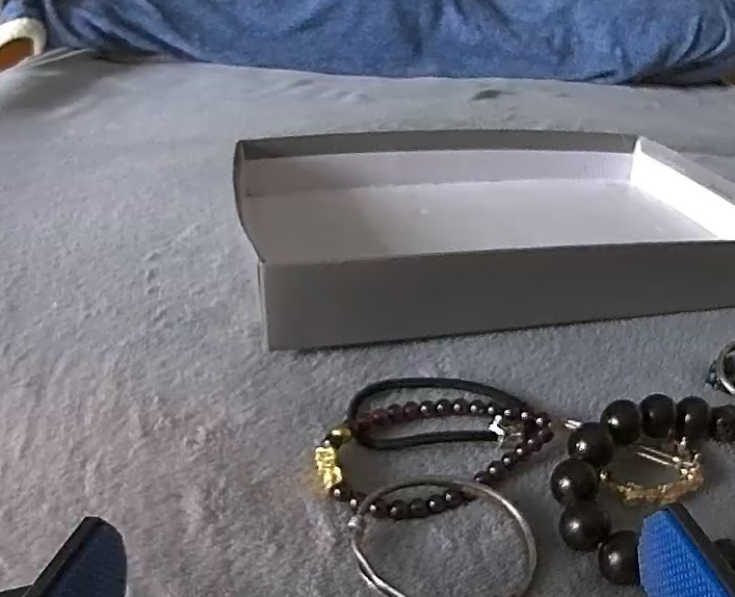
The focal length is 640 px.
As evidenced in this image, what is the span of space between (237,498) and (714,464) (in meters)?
0.152

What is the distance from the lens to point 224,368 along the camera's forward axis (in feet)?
0.756

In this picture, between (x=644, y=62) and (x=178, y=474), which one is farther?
(x=644, y=62)

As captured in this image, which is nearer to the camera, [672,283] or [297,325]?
[297,325]

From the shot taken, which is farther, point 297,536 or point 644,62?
point 644,62

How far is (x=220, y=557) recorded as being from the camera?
153 millimetres

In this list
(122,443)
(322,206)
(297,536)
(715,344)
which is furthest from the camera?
(322,206)

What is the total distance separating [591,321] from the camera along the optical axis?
0.265 m

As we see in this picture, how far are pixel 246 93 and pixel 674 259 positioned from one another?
57.4 cm

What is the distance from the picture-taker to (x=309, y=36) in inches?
38.56

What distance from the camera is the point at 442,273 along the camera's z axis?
0.762ft

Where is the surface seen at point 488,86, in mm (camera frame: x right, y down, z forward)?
(170, -303, 870)

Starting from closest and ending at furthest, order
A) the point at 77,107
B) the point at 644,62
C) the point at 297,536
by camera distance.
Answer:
1. the point at 297,536
2. the point at 77,107
3. the point at 644,62

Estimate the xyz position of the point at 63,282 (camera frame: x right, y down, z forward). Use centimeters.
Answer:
(-14.6, -1.0, 28.6)

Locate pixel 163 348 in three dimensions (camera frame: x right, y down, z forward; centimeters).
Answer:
(-8.0, 1.9, 24.1)

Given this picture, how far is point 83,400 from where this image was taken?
21.0 centimetres

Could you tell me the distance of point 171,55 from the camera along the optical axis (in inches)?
37.82

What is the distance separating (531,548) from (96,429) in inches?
5.59

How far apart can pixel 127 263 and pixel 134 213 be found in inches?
2.91

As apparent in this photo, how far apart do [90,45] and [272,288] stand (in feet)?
2.968

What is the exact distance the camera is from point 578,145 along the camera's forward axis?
43.0 cm

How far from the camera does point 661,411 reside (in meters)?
0.187

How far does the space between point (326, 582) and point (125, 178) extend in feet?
1.183
